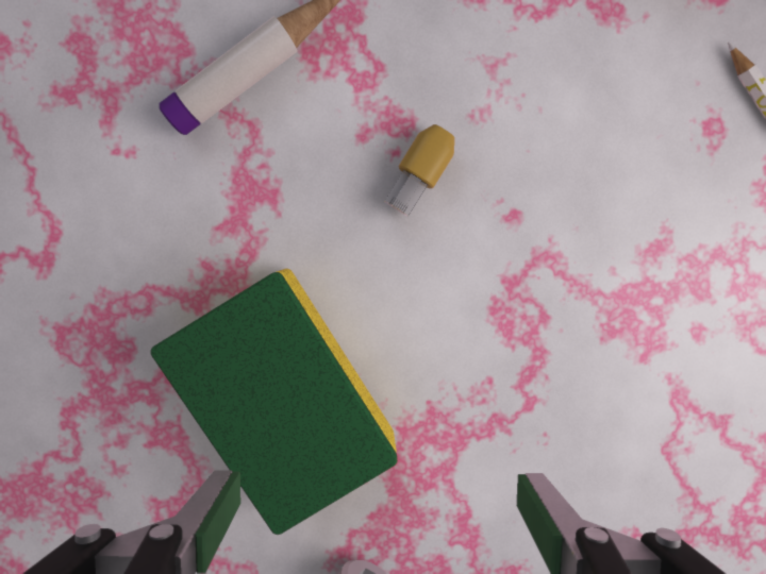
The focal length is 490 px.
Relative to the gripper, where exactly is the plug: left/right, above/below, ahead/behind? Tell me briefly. About 1.7 centimetres right, 9.5 centimetres up and 7.4 centimetres forward.
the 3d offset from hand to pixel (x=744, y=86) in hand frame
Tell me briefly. Looks like 15.8 centimetres right, 13.1 centimetres up and 9.1 centimetres forward.
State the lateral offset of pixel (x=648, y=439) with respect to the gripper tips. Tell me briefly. 12.4 centimetres right to line up with pixel (x=648, y=439).
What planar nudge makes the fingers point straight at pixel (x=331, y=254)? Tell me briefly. Just 2.1 centimetres left and 5.9 centimetres up.
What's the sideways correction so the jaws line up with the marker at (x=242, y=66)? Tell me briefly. About 5.3 centimetres left.
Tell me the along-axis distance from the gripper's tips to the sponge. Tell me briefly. Around 5.5 centimetres forward.
